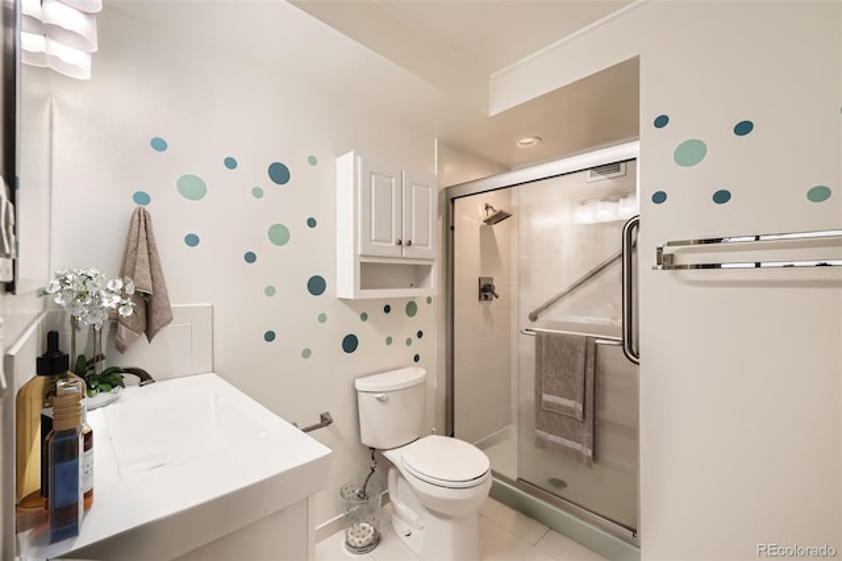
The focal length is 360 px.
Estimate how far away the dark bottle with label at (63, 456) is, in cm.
48.5
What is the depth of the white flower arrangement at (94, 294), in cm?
97.0
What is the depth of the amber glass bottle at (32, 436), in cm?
51.6
